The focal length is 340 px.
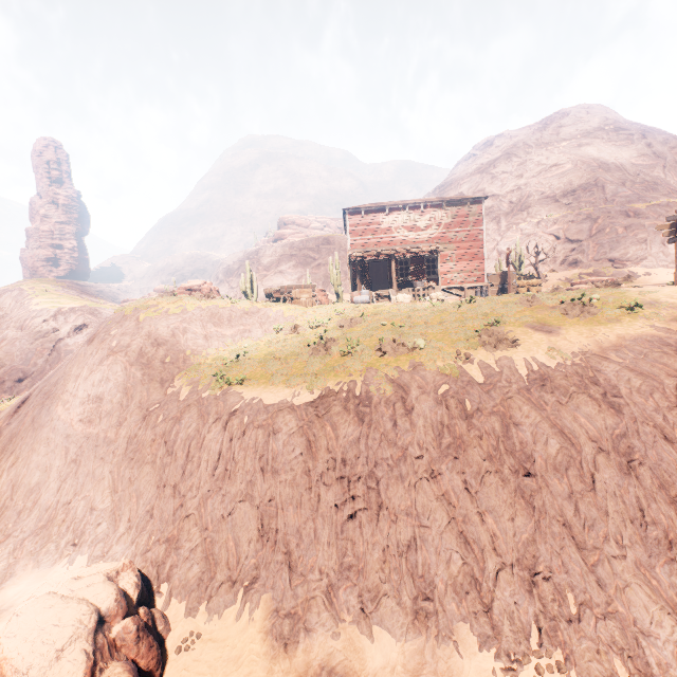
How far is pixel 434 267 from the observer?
32938 mm

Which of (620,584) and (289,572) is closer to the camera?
(620,584)

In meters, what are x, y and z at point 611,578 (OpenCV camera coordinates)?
(5.75, 5.04, 7.12)

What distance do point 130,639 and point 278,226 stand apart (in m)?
69.0

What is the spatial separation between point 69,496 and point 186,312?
31.2 feet

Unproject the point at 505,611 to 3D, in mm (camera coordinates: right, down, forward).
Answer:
(3534, 5800, 7180)

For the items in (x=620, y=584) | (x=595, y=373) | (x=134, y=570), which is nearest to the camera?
(x=620, y=584)

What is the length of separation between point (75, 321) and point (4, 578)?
35.9 m

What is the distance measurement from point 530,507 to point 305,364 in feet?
27.7

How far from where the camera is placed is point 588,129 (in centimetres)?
5388

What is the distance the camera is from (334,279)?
3164cm

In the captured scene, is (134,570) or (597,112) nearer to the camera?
(134,570)

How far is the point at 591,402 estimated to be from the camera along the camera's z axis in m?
9.05

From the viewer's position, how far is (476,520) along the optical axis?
26.8ft

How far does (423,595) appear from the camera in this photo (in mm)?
7781

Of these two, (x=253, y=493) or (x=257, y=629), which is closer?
(x=257, y=629)

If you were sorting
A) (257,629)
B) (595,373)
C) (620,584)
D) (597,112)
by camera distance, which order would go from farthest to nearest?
(597,112), (595,373), (257,629), (620,584)

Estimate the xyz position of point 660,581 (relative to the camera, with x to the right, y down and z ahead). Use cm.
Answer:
(658, 496, 692)

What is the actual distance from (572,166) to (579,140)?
10.1 meters

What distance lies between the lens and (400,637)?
729cm

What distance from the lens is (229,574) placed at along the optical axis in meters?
8.85

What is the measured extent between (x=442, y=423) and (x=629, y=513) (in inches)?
171

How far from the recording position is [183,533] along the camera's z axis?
31.9ft
